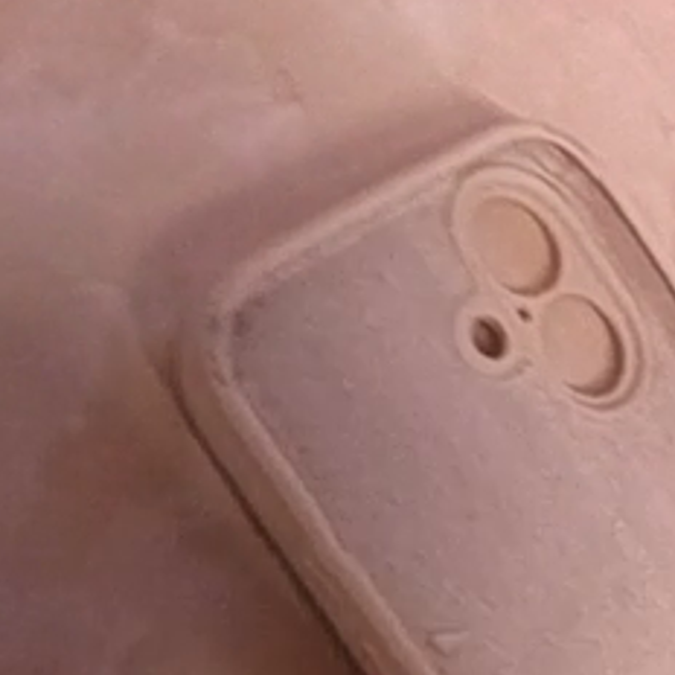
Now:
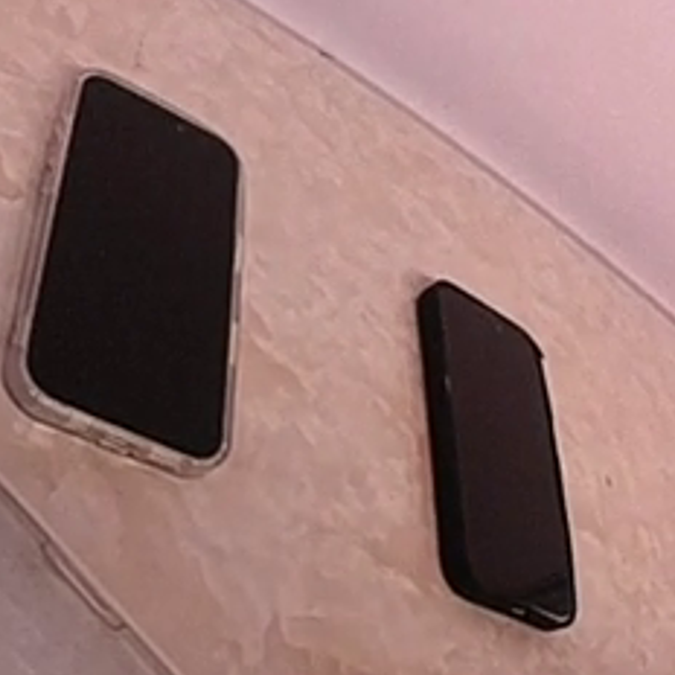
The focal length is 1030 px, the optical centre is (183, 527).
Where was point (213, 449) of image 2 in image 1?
out of view
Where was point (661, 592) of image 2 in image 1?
out of view
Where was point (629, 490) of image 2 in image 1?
out of view
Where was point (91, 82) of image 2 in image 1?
out of view
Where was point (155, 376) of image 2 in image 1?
out of view
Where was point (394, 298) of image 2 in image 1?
out of view
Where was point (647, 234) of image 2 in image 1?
out of view
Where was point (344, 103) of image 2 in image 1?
out of view
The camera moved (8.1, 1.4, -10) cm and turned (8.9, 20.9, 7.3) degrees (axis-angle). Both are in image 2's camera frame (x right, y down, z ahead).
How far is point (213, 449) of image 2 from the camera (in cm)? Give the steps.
In image 1: out of view, so can't triangulate
Depth by eye: about 31.4 cm
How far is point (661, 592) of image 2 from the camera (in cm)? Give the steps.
In image 1: out of view, so can't triangulate
Depth by eye: about 48.2 cm
